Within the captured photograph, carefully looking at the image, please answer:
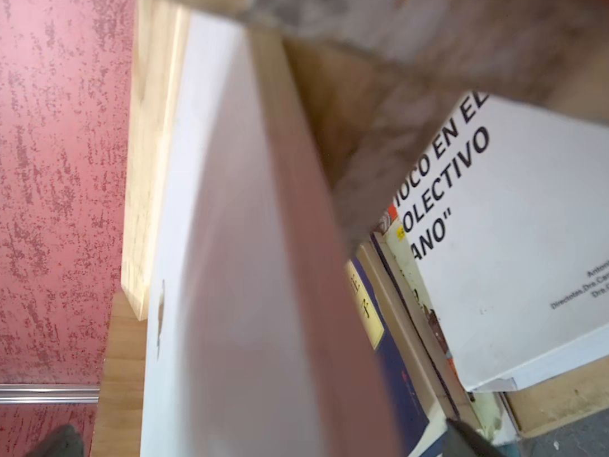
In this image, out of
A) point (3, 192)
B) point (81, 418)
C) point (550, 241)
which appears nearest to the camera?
point (550, 241)

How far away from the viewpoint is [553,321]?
20.5 cm

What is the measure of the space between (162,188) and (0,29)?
0.232 m

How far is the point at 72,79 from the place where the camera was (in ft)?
1.176

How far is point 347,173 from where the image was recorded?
63mm

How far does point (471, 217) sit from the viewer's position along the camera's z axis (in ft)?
0.842

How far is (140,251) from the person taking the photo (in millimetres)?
329

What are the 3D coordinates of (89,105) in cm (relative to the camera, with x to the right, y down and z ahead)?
(-23.5, -12.5, 38.1)

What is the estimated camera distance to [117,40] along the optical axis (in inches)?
13.61

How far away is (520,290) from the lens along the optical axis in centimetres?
22.2

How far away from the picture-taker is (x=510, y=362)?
224 millimetres

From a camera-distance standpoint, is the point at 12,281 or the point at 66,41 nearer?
the point at 66,41

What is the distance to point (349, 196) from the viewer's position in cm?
6.6

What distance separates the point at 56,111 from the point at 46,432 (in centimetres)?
81.3

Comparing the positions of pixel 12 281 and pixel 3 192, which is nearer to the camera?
pixel 3 192

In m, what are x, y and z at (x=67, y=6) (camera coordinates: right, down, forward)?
(-0.215, -0.187, 0.315)

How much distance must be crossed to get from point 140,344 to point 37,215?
0.835 ft

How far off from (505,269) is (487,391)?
90 mm

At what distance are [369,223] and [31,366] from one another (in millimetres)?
985

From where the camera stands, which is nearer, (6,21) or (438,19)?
(438,19)

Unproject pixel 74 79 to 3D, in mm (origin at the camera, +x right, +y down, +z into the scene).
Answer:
(-237, -143, 359)

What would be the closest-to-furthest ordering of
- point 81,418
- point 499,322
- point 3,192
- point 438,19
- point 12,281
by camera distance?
1. point 438,19
2. point 499,322
3. point 3,192
4. point 12,281
5. point 81,418

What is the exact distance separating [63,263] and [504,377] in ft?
1.929
